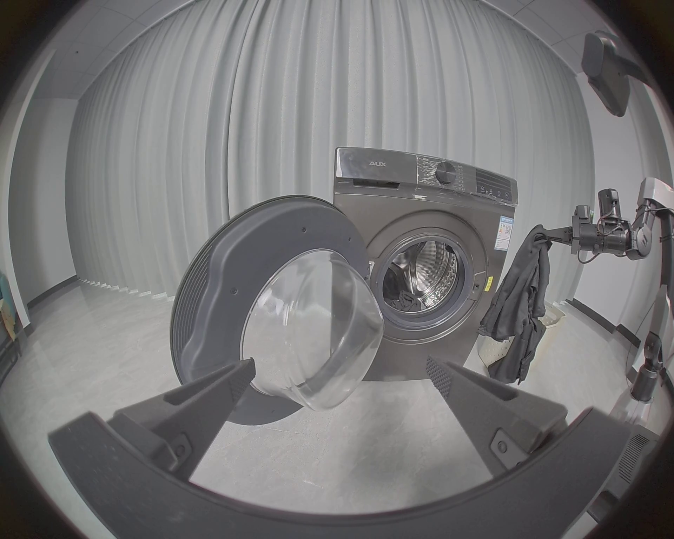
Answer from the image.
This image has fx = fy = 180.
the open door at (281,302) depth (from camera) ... 231mm
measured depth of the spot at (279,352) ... 222mm
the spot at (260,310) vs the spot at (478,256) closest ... the spot at (260,310)
